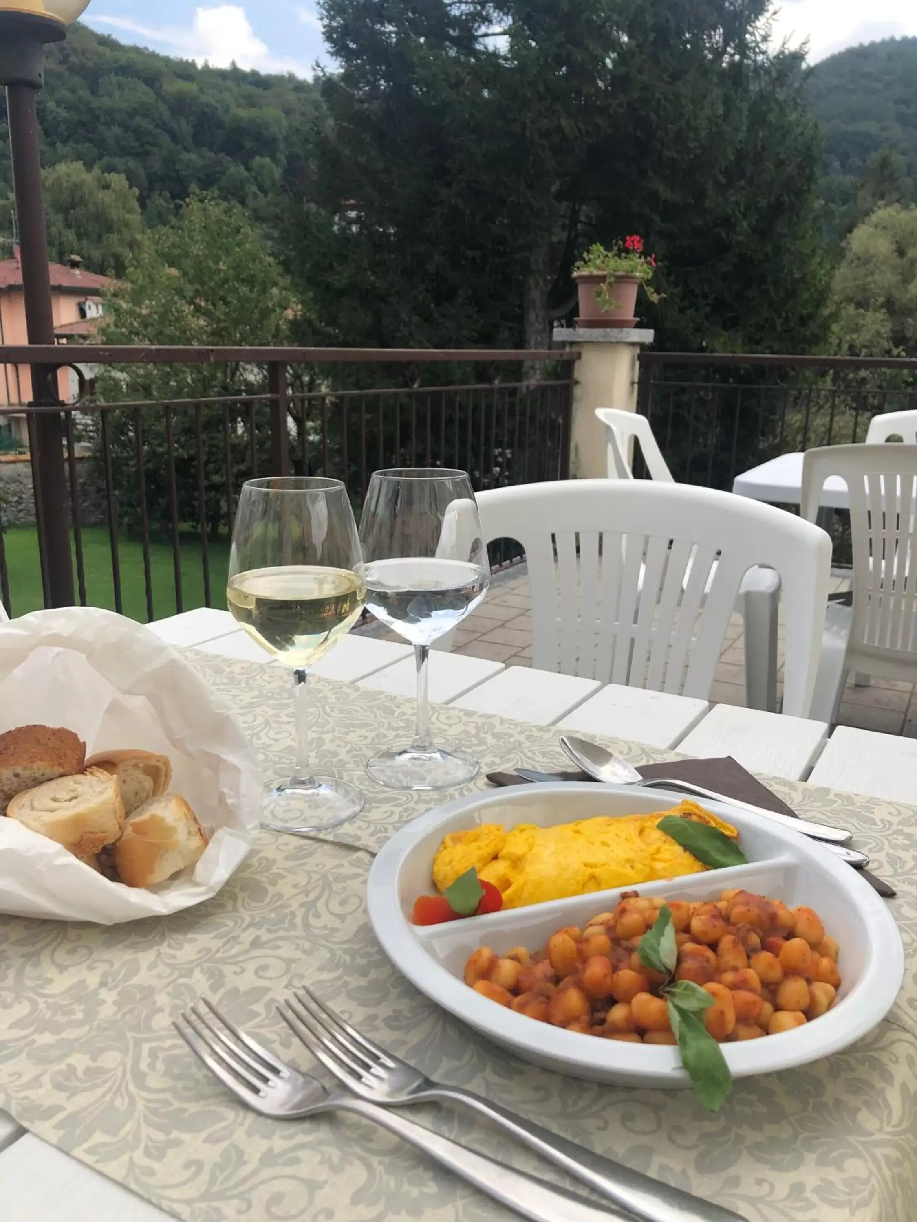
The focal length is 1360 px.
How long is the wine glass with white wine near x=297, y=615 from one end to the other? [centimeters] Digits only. 18.9
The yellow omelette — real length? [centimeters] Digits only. 14.3
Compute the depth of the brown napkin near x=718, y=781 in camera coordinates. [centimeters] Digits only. 78.4
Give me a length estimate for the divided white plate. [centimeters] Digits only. 23.3
